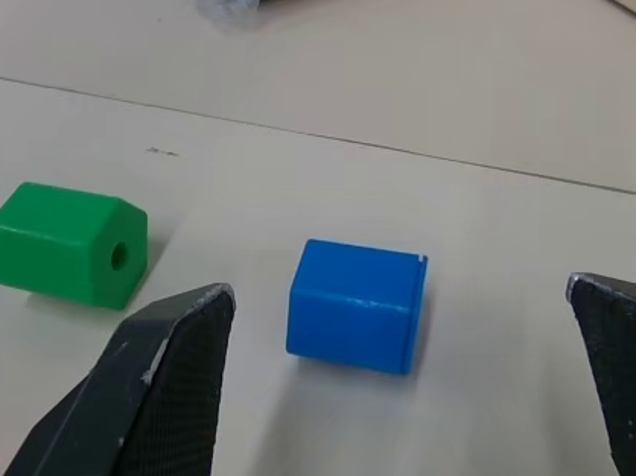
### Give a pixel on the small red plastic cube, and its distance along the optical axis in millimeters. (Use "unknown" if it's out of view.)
unknown

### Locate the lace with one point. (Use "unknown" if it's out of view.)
unknown

### Check whether the camera can see a blue block. Return a boolean.
True

